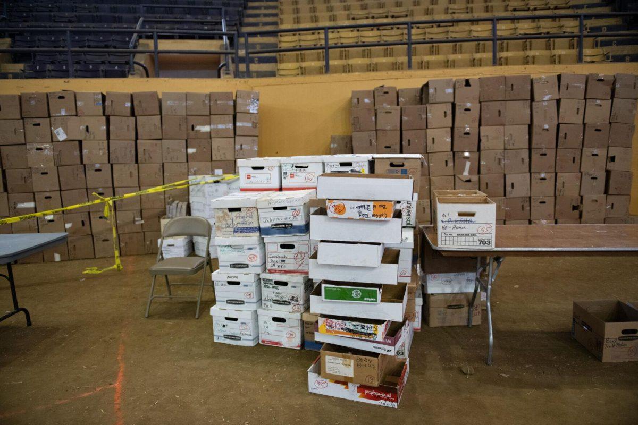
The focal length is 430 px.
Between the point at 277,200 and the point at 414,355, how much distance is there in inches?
55.3

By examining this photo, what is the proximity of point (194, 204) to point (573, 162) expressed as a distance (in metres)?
4.94

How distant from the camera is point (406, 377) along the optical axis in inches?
104

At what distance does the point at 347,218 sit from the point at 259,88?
4.39 meters

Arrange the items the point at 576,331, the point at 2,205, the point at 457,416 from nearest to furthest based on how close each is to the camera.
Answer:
1. the point at 457,416
2. the point at 576,331
3. the point at 2,205

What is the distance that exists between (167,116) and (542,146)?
483 centimetres

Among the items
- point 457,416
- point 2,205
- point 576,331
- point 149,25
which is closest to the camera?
point 457,416

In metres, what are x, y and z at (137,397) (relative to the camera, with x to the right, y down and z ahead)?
(-1.06, 1.08, 2.53)

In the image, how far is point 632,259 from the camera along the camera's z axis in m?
4.88

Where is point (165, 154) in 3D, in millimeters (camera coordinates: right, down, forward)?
(-2011, -761, 5672)

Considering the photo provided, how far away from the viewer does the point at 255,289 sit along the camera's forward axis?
10.2 feet

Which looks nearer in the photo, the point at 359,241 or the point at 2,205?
the point at 359,241

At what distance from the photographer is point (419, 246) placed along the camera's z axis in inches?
138

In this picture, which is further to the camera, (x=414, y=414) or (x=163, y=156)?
(x=163, y=156)

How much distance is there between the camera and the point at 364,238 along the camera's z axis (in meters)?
2.38

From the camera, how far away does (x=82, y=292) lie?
4414 millimetres

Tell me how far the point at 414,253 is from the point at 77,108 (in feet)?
15.3

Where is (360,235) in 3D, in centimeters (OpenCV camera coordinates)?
(23, 13, 239)

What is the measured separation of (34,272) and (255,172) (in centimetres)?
352

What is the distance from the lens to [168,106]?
18.4ft

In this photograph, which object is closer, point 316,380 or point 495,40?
point 316,380

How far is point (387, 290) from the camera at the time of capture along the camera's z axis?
264 centimetres

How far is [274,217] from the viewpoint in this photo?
9.93 ft
